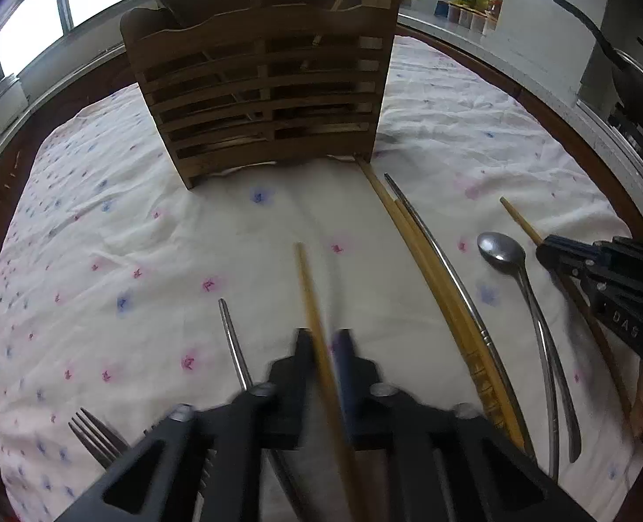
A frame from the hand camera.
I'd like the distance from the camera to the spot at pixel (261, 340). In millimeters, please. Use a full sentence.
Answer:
The range from the camera to the spot at pixel (261, 340) is 123 mm.
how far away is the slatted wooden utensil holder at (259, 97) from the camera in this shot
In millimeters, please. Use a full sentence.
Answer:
Relative to the camera, the slatted wooden utensil holder at (259, 97) sits at a depth of 135 mm.
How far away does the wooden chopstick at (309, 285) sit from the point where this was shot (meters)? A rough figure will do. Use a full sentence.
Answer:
From the lens, the wooden chopstick at (309, 285) is about 0.14 m away.
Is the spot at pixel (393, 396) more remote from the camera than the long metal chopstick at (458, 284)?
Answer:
No
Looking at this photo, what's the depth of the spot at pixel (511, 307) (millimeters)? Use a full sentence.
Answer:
Looking through the camera, the spot at pixel (511, 307) is about 133 mm away.
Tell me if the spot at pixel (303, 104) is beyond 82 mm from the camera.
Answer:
Yes
